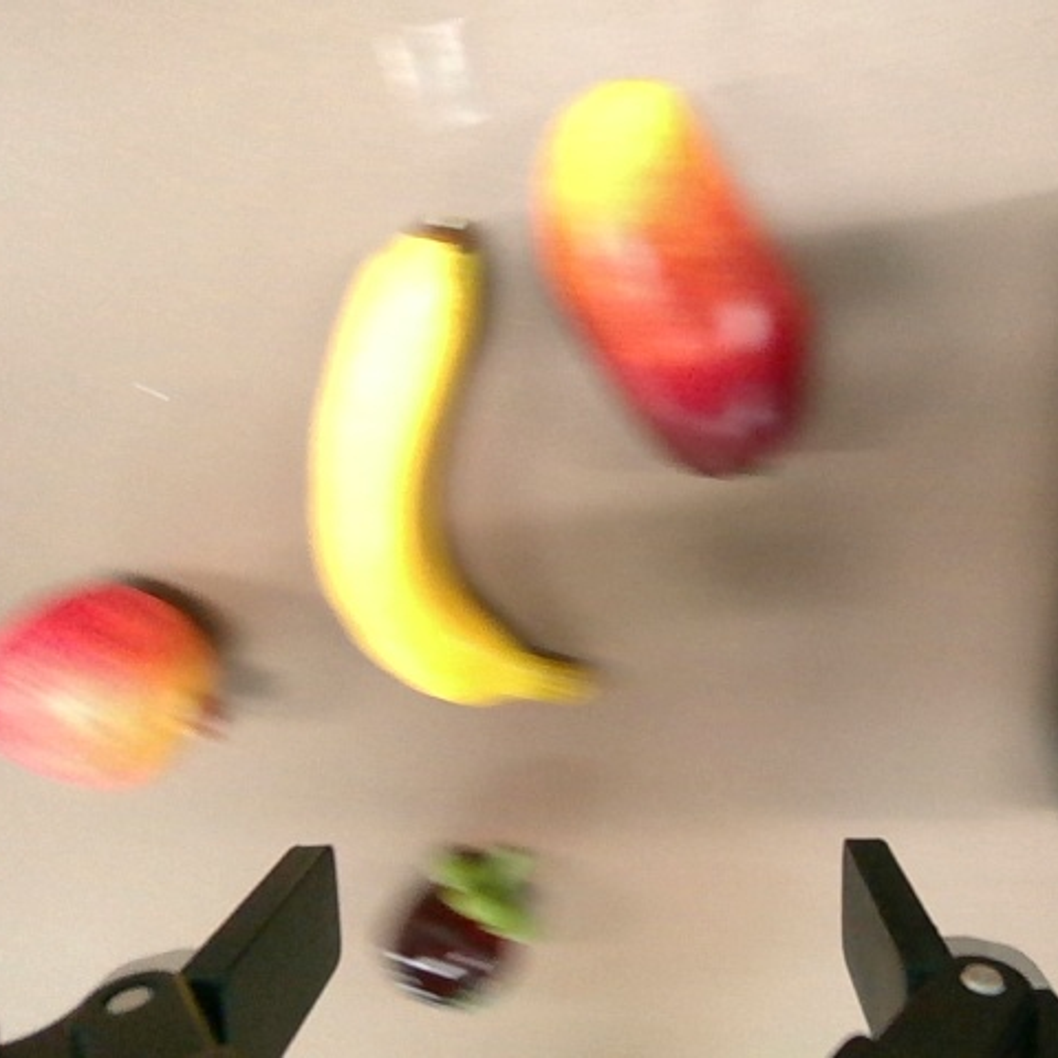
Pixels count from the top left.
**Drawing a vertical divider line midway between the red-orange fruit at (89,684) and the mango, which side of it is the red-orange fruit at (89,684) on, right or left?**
left

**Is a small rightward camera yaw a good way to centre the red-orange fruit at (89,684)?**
no

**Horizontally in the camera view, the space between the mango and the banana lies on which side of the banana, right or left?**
right

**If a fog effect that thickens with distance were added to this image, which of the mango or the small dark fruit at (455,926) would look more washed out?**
the small dark fruit

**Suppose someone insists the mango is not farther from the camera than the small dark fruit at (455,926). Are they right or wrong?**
right

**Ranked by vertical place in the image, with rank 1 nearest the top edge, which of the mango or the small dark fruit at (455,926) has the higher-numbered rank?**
the small dark fruit

